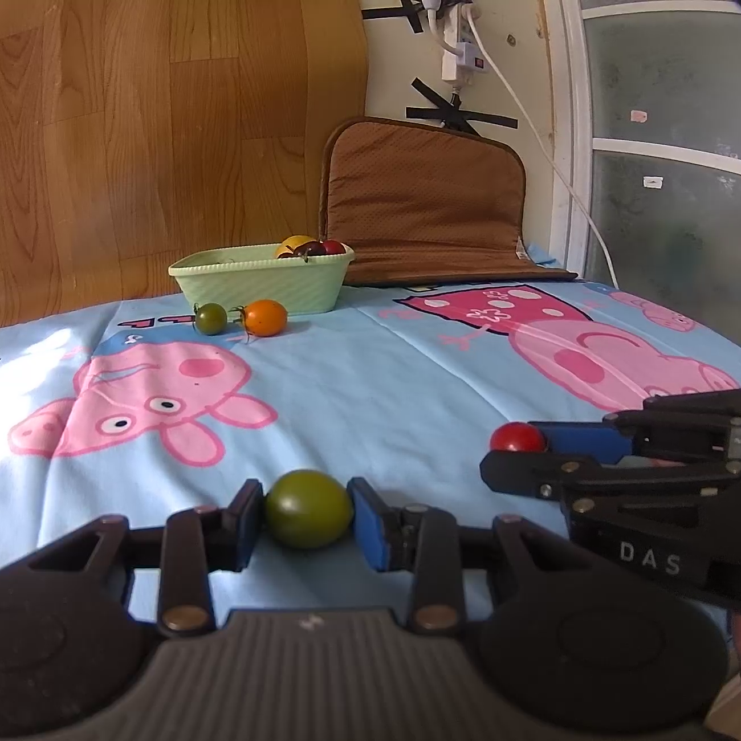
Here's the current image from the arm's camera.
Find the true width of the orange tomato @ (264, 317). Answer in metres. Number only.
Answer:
0.035
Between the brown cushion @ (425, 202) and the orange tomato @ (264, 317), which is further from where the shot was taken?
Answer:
brown cushion
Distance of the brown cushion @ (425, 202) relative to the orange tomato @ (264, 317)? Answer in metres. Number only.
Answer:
0.407
